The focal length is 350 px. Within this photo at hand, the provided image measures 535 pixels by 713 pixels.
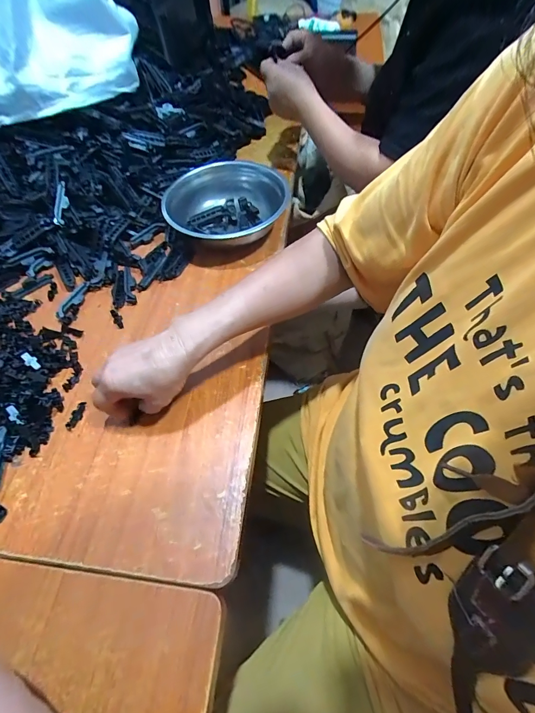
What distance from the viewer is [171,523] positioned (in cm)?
35.6

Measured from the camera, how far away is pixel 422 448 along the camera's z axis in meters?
0.245

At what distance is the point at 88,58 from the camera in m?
0.601

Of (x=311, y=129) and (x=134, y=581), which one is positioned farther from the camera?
(x=311, y=129)

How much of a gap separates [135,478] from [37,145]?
0.555 m

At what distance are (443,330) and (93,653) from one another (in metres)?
0.396

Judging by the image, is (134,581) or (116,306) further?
(116,306)

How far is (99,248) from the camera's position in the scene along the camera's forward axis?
0.573 metres

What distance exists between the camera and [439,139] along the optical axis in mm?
247

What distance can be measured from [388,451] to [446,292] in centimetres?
12.3

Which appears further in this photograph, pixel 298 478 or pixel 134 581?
pixel 298 478

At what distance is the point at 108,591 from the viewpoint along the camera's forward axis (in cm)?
32.6

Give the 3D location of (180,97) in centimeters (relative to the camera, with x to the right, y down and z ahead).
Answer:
(-18.5, -55.3, 74.4)

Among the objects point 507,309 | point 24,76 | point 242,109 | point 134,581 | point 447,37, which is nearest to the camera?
point 507,309

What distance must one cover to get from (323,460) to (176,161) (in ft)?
2.019

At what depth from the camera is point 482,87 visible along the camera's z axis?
0.218 meters

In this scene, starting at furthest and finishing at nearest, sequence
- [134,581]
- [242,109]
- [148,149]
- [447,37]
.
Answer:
1. [242,109]
2. [148,149]
3. [447,37]
4. [134,581]

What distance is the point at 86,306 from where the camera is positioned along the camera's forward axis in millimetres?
532

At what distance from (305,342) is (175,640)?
0.766 m

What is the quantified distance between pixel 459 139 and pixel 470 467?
20.9 cm

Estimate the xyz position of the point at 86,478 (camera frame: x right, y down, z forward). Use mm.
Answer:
(-201, 135, 385)

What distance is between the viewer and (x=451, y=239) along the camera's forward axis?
23.0cm

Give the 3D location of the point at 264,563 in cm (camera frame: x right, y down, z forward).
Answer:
(-0.7, 48.4, 81.4)
